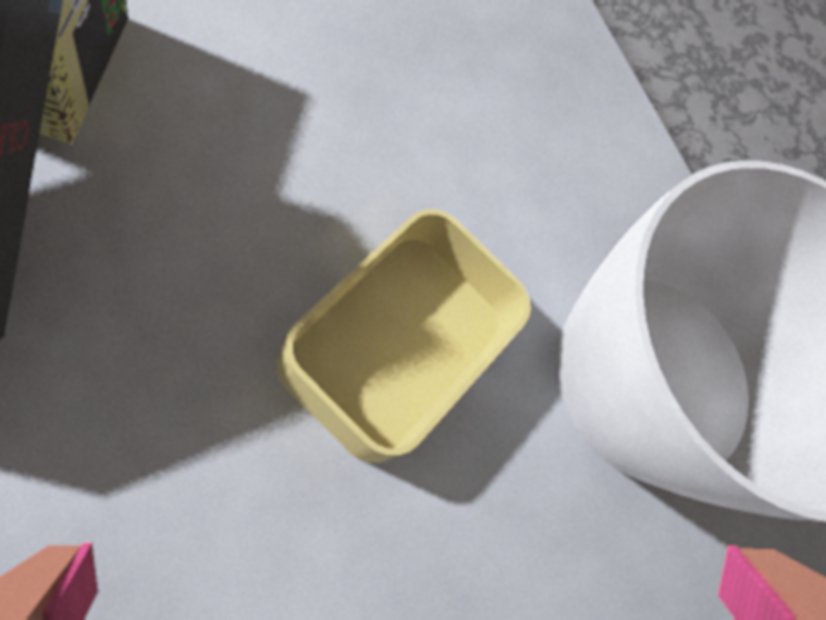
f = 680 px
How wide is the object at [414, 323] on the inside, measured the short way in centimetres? around 5 centimetres
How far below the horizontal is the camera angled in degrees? around 64 deg
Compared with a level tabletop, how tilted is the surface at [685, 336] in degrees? around 0 deg
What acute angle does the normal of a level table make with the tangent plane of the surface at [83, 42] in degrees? around 0 deg
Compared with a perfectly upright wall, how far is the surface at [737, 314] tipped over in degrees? around 17 deg
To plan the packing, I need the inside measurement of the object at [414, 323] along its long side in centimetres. around 7 centimetres
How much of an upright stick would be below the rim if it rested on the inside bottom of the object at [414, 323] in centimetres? around 2 centimetres
